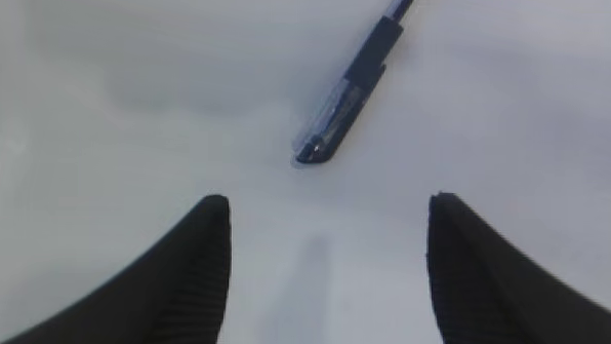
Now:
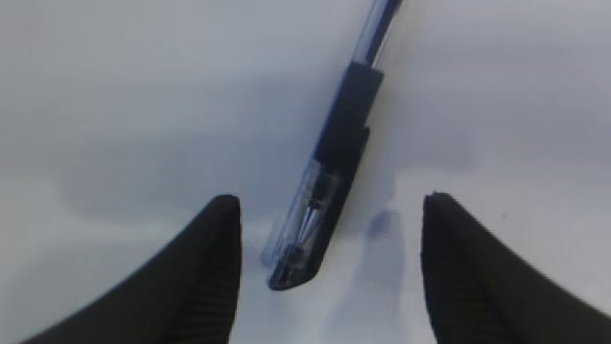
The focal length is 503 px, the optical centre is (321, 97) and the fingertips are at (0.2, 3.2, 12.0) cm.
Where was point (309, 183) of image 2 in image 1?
[337, 93]
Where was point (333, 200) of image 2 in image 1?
[352, 109]
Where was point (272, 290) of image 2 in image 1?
[297, 162]
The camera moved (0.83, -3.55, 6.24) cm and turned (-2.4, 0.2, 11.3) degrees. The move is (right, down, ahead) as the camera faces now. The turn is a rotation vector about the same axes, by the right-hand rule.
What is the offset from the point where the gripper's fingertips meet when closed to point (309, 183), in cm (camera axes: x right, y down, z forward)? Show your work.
In image 1: (337, 93)
Lens distortion: small
Corrected for the turn = (337, 93) rotated by (2.4, -0.2, -11.3) degrees = (332, 69)
Parallax in y = 69 - 183 = -114 px
Pixels from centre = 69 - 97 = -28 px
Depth = (focal length * move down - pixels from centre * move ahead) / parallax = (503 * (-3.55) - (-28) * 6.24) / (-114) = (-1785.65 - (-174.72)) / (-114) = -1610.93 / (-114) = 14.1 cm
Right of the camera = (x - centre x) * depth / focal length = (309 - 321) * 14.1 / 503 = -0.3 cm
Down from the camera = (y - centre y) * depth / focal length = (183 - 97) * 14.1 / 503 = 2.4 cm
From the fingertips = (right, down, depth) - fingertips = (-0.3, 2.4, 14.1) - (0.2, 3.2, 12.0) = (-0.5, -0.8, 2.1) cm
Between the fingers? no
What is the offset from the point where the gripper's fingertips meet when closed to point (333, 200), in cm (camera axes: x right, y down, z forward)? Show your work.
In image 1: (352, 109)
Lens distortion: small
Corrected for the turn = (352, 109) rotated by (2.4, -0.2, -11.3) degrees = (350, 82)
Parallax in y = 82 - 200 = -118 px
Pixels from centre = 82 - 97 = -15 px
Depth = (focal length * move down - pixels from centre * move ahead) / parallax = (503 * (-3.55) - (-15) * 6.24) / (-118) = (-1785.65 - (-93.6)) / (-118) = -1692.05 / (-118) = 14.3 cm
Right of the camera = (x - centre x) * depth / focal length = (333 - 321) * 14.3 / 503 = 0.3 cm
Down from the camera = (y - centre y) * depth / focal length = (200 - 97) * 14.3 / 503 = 2.9 cm
From the fingertips = (right, down, depth) - fingertips = (0.3, 2.9, 14.3) - (0.2, 3.2, 12.0) = (0.1, -0.3, 2.3) cm
Between the fingers? no
